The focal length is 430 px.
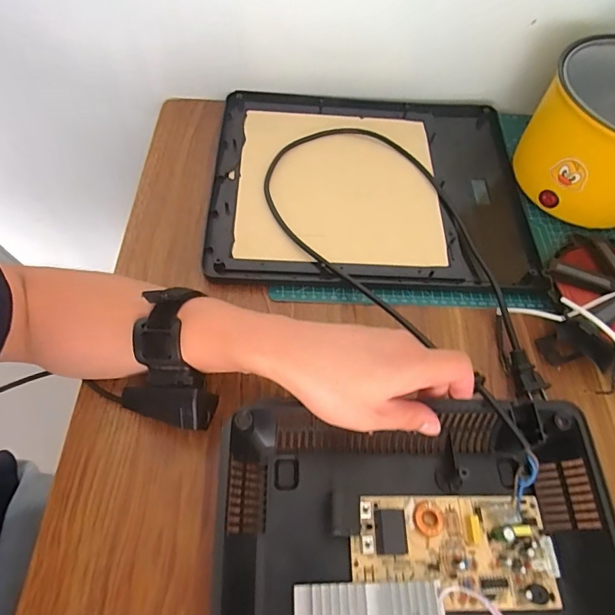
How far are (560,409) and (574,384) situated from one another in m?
0.083

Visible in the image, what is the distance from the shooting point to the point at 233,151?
50.0 cm

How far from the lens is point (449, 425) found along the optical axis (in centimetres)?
33.9

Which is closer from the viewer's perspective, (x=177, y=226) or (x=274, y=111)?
(x=177, y=226)

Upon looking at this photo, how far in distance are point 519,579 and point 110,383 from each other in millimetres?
346

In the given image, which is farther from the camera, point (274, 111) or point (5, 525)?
point (274, 111)

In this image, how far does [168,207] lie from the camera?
1.523ft

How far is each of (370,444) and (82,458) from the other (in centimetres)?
22.7

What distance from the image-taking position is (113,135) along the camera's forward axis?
709 mm

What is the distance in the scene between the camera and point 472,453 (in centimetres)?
34.9

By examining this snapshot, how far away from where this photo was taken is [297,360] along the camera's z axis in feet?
0.926

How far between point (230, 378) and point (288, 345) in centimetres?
10.4

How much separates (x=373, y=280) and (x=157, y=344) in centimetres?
21.8

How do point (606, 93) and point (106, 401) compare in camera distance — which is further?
point (606, 93)

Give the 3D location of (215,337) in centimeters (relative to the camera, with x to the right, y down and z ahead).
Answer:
(-6.2, 2.0, 29.0)

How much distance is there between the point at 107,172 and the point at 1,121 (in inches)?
6.30

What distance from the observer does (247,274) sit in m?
0.423

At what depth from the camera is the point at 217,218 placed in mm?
461

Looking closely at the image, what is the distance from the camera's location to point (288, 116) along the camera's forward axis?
1.778ft

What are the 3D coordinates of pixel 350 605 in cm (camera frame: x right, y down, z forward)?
(2.8, 19.5, 28.0)

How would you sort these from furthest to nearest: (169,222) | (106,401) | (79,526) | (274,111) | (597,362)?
(274,111)
(169,222)
(597,362)
(106,401)
(79,526)

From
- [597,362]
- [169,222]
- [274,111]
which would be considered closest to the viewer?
[597,362]

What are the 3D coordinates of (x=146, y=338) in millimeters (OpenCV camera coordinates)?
(-116, 22, 309)
